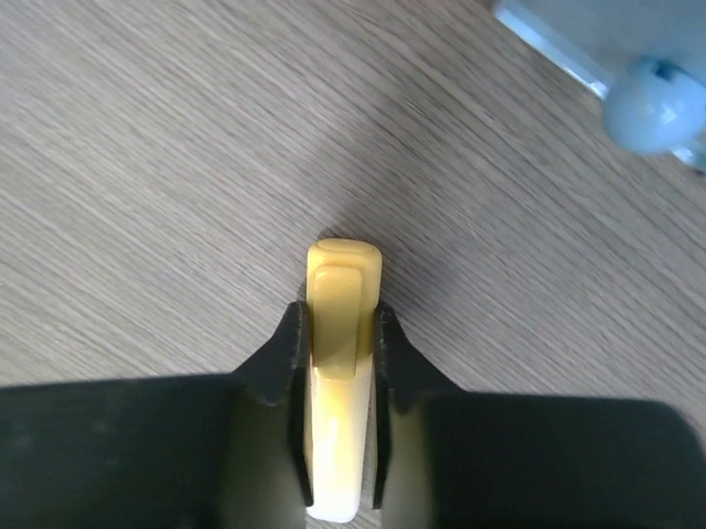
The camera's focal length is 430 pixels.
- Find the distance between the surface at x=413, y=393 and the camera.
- 78 mm
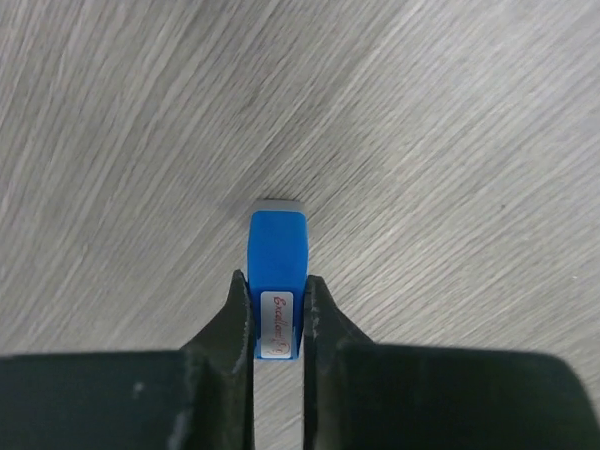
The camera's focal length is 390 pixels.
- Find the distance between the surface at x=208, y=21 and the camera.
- 130 mm
